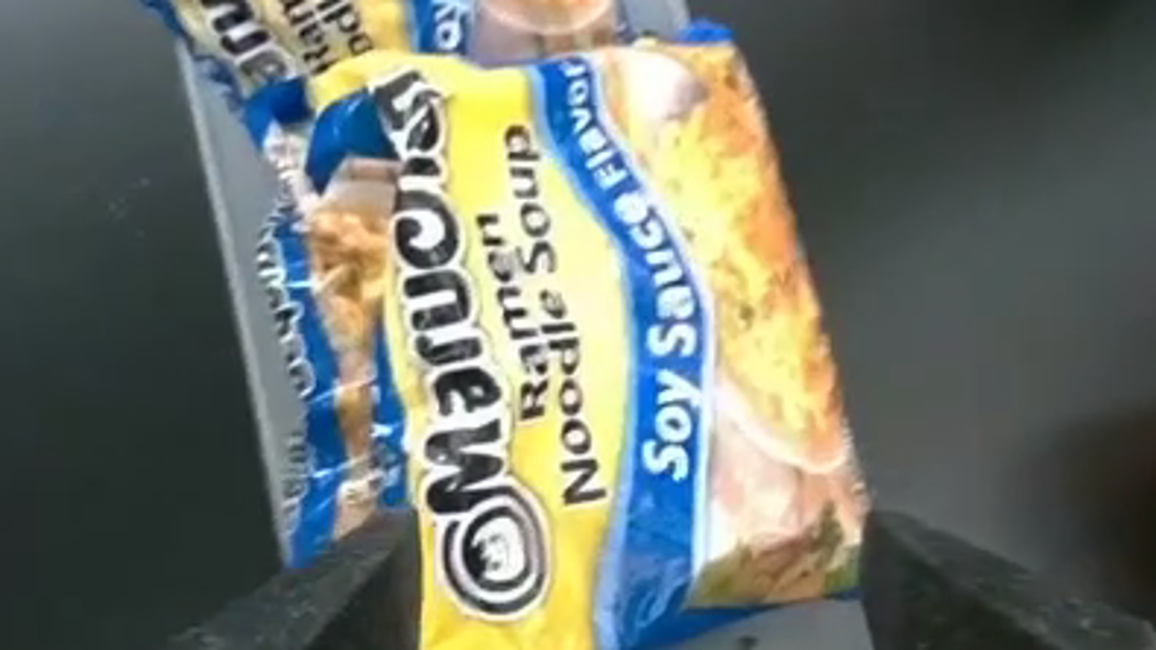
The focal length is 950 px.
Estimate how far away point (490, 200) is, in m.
0.166
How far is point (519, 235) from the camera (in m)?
0.167
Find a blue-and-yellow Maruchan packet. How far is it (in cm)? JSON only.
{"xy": [613, 428], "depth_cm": 16.8}
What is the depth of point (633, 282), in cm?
17.6
